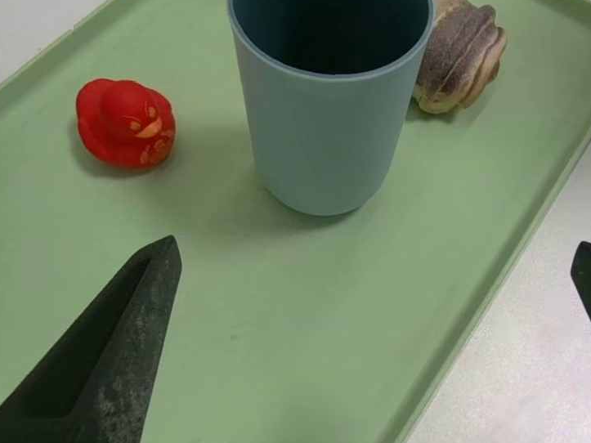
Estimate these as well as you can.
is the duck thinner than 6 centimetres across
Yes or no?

Yes.

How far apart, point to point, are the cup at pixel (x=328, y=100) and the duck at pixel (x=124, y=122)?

A string stretched from the cup to the duck would measure 11.5 centimetres.

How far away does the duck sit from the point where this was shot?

From the lens, the duck is about 24.0 centimetres away.

